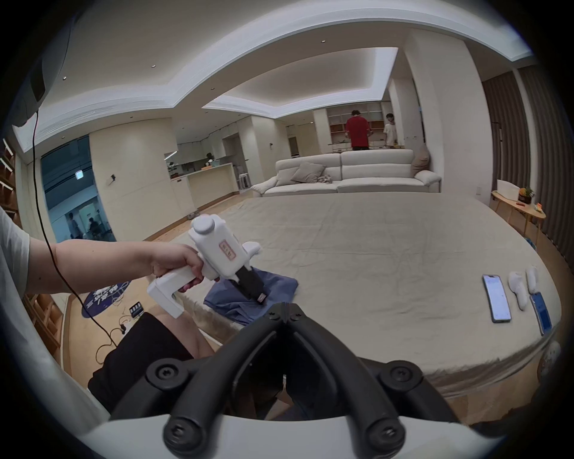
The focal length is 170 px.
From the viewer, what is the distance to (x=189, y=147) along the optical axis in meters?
5.404

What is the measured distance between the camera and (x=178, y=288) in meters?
0.249

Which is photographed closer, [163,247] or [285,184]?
[163,247]

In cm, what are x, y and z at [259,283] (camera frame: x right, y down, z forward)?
(-5.9, 11.2, 34.0)

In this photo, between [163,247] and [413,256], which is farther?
[413,256]

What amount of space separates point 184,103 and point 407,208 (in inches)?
147.15

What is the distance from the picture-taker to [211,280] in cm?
29.8

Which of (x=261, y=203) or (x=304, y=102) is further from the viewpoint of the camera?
(x=304, y=102)

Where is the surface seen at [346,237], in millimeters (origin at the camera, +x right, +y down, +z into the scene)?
(226, 30, 621)

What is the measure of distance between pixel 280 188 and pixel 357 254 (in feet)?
6.949

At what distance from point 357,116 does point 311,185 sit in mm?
2048

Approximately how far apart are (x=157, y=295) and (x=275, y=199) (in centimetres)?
123.5

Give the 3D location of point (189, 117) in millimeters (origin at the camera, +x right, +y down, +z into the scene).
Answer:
(-2320, -2664, 3029)

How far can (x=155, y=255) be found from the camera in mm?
238

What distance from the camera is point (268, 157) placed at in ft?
17.657

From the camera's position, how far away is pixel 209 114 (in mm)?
3305

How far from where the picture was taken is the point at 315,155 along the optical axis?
8.495 ft

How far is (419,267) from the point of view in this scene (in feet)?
1.274

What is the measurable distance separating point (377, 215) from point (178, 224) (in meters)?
3.595

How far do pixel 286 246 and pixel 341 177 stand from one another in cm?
216.5

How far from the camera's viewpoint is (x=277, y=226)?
2.730 ft

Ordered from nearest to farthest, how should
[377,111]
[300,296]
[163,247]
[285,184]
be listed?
[163,247]
[300,296]
[285,184]
[377,111]

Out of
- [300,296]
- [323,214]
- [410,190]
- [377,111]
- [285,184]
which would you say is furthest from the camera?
[377,111]
